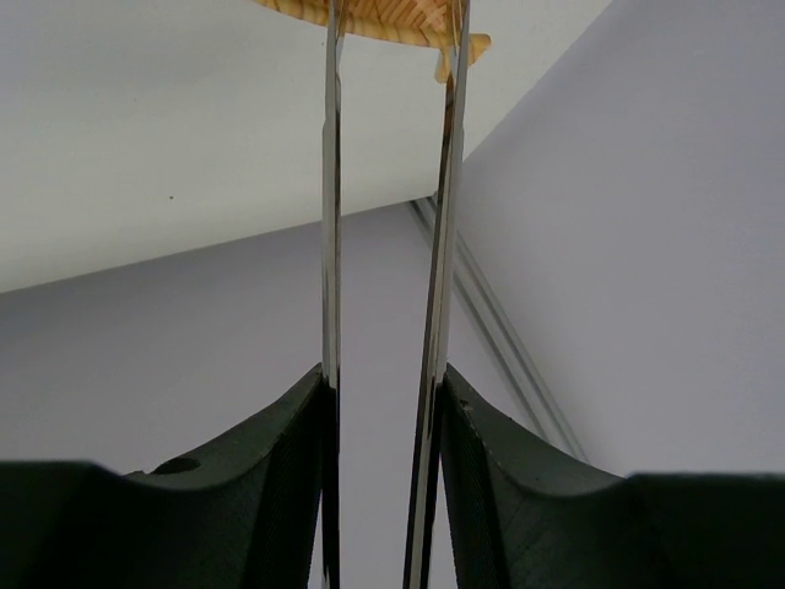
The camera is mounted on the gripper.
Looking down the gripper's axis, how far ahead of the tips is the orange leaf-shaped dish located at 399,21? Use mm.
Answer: About 149 millimetres
